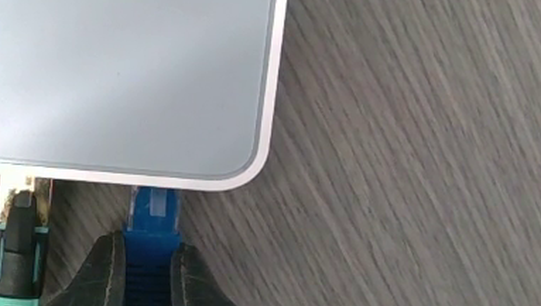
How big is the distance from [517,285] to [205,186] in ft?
0.329

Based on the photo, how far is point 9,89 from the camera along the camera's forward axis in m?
0.116

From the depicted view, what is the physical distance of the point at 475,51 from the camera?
17.0 cm

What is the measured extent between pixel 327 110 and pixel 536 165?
6.1 cm

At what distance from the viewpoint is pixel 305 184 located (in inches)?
6.32

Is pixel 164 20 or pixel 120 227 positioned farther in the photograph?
pixel 120 227

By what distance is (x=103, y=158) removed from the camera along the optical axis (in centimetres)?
12.3

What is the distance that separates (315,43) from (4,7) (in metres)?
0.076

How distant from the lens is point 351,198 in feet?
0.540

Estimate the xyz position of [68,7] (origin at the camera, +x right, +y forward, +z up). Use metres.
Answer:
(-0.040, 0.117, 0.029)

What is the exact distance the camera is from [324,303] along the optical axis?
0.165 metres

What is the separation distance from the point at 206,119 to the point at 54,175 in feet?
0.110

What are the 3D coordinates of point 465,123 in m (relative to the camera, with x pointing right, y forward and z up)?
(0.050, 0.172, 0.007)

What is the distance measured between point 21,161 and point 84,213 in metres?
0.030

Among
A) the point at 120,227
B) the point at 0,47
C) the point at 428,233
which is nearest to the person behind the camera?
the point at 0,47

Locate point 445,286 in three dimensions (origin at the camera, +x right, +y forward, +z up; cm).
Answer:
(4.7, 17.5, -3.7)

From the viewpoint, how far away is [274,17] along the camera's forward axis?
5.05 inches

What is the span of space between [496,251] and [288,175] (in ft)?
0.207

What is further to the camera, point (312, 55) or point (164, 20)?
point (312, 55)

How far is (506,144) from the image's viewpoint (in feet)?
0.576

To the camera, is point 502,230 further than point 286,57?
Yes

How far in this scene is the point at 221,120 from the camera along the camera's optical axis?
12.8cm

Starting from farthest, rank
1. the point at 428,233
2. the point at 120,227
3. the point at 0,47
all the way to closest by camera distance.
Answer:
the point at 428,233 > the point at 120,227 > the point at 0,47
